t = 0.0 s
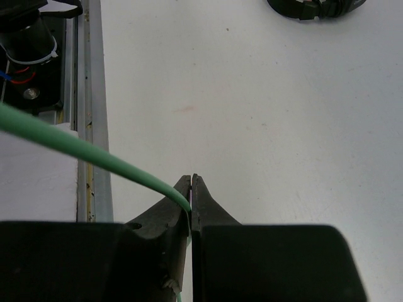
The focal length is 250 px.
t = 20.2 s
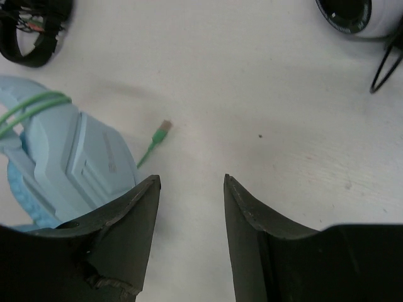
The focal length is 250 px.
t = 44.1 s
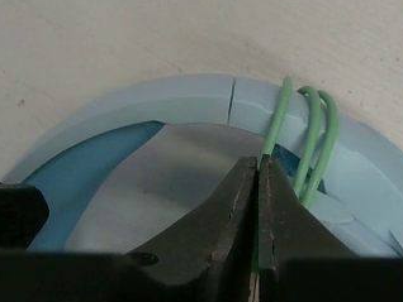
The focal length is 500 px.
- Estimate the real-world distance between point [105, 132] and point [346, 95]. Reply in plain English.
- As the crow flies, point [105, 132] to point [346, 95] is 0.129 m.
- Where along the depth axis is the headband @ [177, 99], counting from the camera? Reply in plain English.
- The depth of the headband @ [177, 99] is 0.161 m.
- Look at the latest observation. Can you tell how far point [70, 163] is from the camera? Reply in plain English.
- Along the camera's viewing axis, point [70, 163] is 0.171 m out.
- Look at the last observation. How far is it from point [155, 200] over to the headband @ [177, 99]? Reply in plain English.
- As the crow flies, point [155, 200] to the headband @ [177, 99] is 0.089 m.
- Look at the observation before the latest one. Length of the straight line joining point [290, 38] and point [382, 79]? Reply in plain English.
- distance from point [290, 38] to point [382, 79] is roughly 0.098 m
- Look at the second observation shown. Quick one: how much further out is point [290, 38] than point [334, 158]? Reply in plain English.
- The camera's distance to point [290, 38] is greater than its distance to point [334, 158] by 0.036 m.
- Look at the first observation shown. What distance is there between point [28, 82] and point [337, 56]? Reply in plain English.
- The distance of point [28, 82] from point [337, 56] is about 0.476 m.
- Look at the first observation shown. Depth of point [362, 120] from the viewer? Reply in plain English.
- The picture puts point [362, 120] at a depth of 0.349 m.
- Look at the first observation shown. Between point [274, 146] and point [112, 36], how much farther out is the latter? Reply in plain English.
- Along the viewing axis, point [112, 36] lies beyond point [274, 146] by 0.078 m.
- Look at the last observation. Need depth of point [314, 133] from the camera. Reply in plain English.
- The depth of point [314, 133] is 0.154 m.
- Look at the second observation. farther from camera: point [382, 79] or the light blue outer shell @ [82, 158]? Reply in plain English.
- Of point [382, 79] and the light blue outer shell @ [82, 158], the camera is farther from point [382, 79].
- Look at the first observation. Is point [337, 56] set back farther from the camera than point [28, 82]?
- yep
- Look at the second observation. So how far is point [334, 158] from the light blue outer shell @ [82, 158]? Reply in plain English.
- Going straight from point [334, 158] to the light blue outer shell @ [82, 158] covers 0.213 m.
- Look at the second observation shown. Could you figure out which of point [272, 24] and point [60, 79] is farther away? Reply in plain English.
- Out of point [272, 24] and point [60, 79], the one further from the camera is point [60, 79].
